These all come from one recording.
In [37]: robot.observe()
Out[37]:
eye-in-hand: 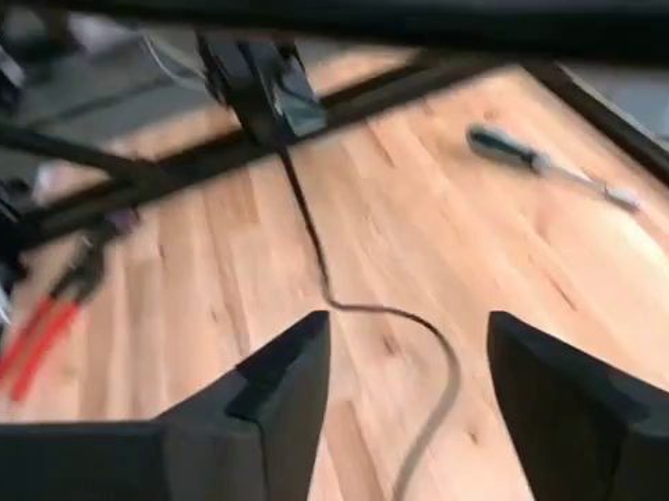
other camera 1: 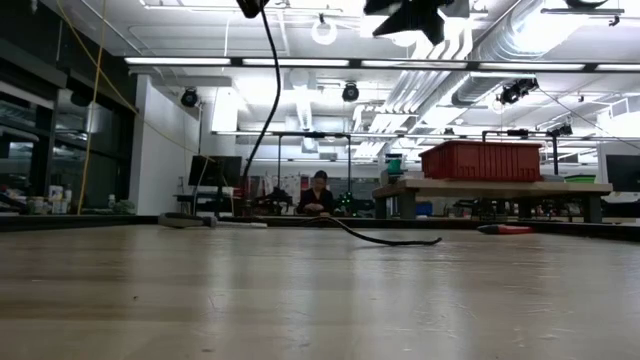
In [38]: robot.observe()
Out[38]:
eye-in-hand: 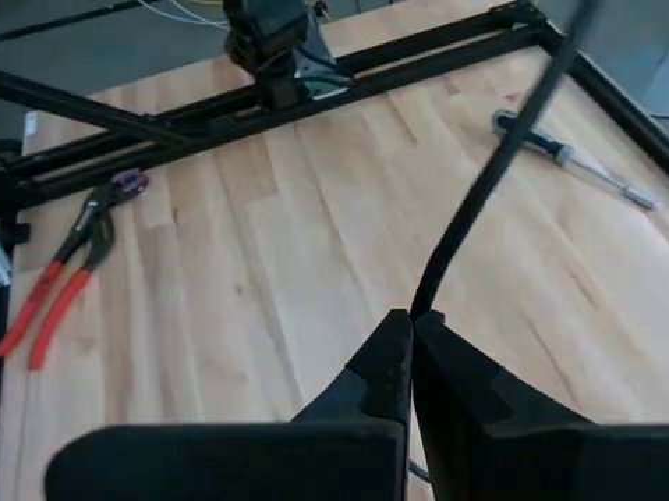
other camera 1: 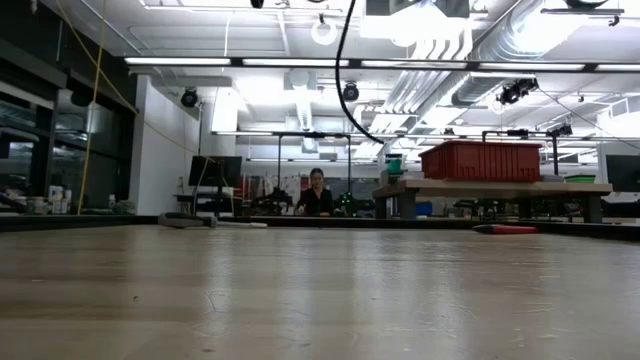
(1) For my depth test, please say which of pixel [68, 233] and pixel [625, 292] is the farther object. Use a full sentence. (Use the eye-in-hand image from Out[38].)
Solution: When pixel [68, 233] and pixel [625, 292] are compared by camera distance, the farther is pixel [68, 233].
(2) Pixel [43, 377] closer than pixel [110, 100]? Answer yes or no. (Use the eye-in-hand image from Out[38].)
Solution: Yes.
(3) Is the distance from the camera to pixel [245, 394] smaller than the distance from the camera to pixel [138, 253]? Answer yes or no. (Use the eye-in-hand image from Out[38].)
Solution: Yes.
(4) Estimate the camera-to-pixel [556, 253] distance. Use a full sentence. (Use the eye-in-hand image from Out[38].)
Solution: Pixel [556, 253] is at a depth of 43.8 cm.
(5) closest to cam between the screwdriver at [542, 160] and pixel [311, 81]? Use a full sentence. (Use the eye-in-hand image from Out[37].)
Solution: Between the screwdriver at [542, 160] and pixel [311, 81], the one that comes first in depth is the screwdriver at [542, 160].
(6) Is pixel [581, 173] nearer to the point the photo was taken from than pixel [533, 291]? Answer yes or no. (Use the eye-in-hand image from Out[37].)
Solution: No.
